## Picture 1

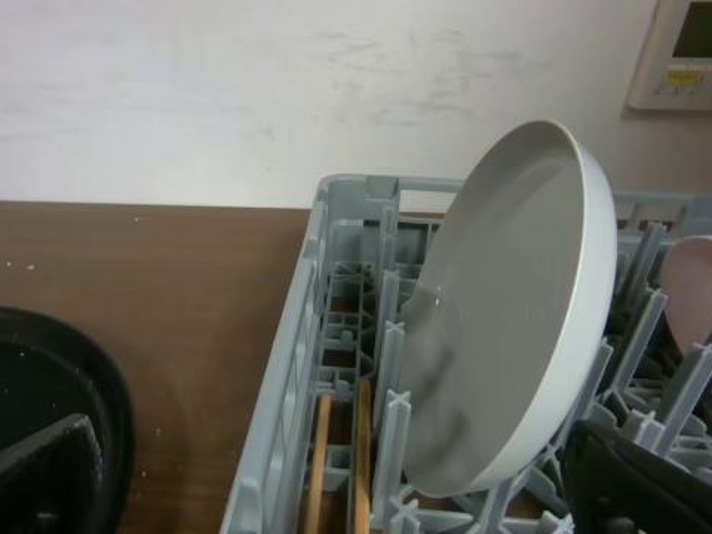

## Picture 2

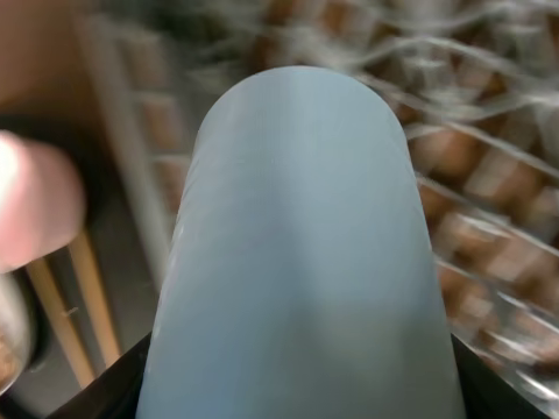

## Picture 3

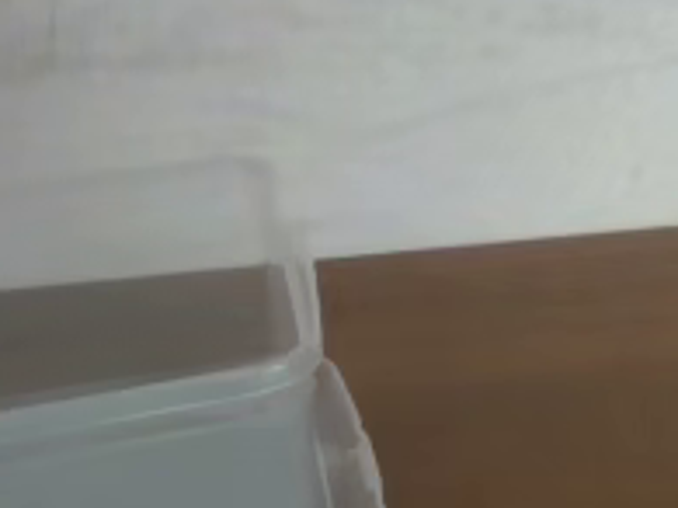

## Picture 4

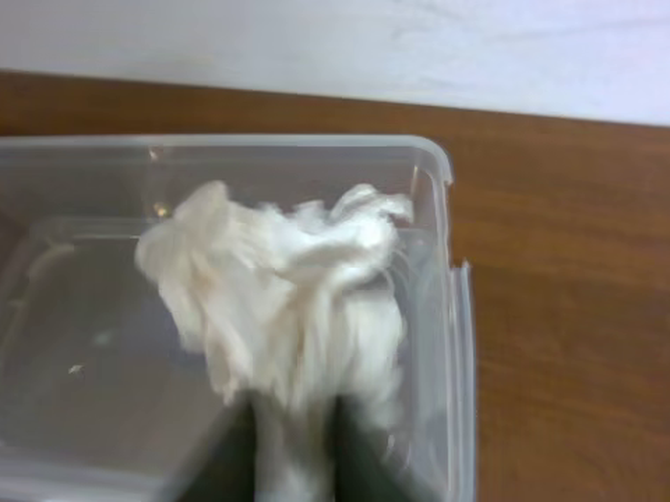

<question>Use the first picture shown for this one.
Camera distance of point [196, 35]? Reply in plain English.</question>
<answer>Relative to the camera, point [196, 35] sits at a depth of 523 mm.</answer>
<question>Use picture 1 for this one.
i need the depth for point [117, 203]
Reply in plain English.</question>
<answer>The distance from the camera to point [117, 203] is 613 mm.</answer>
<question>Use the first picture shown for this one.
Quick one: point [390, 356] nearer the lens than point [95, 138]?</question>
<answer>Yep.</answer>
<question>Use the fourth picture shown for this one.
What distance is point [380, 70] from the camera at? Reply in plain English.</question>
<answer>The distance from the camera to point [380, 70] comes out to 390 mm.</answer>
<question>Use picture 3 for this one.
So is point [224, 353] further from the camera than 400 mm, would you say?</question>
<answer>Yep.</answer>
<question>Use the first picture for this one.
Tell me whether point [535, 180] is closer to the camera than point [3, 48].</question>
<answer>Yep.</answer>
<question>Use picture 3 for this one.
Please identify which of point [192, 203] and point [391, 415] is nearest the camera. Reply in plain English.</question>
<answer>Of point [192, 203] and point [391, 415], the one in front from the camera's view is point [391, 415].</answer>
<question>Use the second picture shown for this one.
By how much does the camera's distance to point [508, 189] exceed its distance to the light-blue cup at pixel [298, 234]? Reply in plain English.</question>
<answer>The additional distance from the camera to point [508, 189], beyond the light-blue cup at pixel [298, 234], is 157 mm.</answer>
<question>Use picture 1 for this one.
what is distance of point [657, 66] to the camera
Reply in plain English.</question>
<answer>The picture puts point [657, 66] at a depth of 546 mm.</answer>
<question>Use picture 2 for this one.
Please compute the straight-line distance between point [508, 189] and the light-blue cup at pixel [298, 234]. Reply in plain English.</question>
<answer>Straight-line distance, point [508, 189] to the light-blue cup at pixel [298, 234]: 208 mm.</answer>
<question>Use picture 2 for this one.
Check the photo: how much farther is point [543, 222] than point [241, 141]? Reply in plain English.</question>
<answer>The extra depth of point [543, 222] over point [241, 141] is 134 mm.</answer>
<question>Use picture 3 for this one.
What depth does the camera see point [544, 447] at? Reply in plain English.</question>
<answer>Point [544, 447] sits 441 mm from the camera.</answer>
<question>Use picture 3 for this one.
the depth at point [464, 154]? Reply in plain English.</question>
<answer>The z-distance from the camera to point [464, 154] is 614 mm.</answer>
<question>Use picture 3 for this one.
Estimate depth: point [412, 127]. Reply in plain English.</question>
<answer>Point [412, 127] appears at a camera distance of 609 mm.</answer>
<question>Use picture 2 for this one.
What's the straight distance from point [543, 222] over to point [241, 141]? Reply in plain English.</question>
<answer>A straight line from point [543, 222] to point [241, 141] would be 215 mm long.</answer>
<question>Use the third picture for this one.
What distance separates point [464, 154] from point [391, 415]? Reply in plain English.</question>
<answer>Point [464, 154] and point [391, 415] sit about 188 mm from each other.</answer>
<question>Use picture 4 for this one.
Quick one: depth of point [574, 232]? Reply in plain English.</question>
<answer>From the look of it, point [574, 232] is 339 mm from the camera.</answer>
